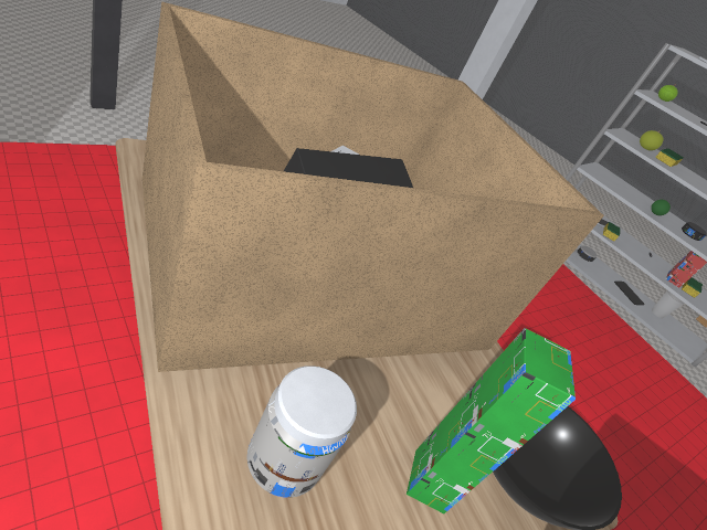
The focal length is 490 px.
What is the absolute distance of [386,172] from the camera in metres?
0.501

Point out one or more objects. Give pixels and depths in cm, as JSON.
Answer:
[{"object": "jar", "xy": [301, 431], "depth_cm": 33.6}, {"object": "bowl", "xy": [563, 476], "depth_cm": 50.9}, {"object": "box", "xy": [493, 420], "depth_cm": 35.6}]

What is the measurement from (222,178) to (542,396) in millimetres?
258

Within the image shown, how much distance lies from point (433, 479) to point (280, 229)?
0.809ft

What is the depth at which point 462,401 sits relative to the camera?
1.359 feet

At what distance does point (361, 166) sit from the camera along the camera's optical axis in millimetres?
488

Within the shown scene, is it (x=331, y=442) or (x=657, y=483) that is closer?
(x=331, y=442)

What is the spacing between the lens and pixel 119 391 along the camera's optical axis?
41.1 centimetres

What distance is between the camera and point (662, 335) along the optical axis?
6.785 feet

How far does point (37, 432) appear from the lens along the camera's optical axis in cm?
36.4

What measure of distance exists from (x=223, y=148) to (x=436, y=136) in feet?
1.016

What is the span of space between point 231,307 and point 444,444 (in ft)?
0.689

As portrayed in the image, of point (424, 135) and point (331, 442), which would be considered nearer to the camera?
point (331, 442)

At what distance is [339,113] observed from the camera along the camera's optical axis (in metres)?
0.649

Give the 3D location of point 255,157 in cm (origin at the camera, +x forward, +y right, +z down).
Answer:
(65.3, -13.2, -14.6)

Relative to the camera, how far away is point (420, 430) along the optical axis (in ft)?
1.622

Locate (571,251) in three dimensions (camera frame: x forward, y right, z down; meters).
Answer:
(0.524, 0.232, -0.015)
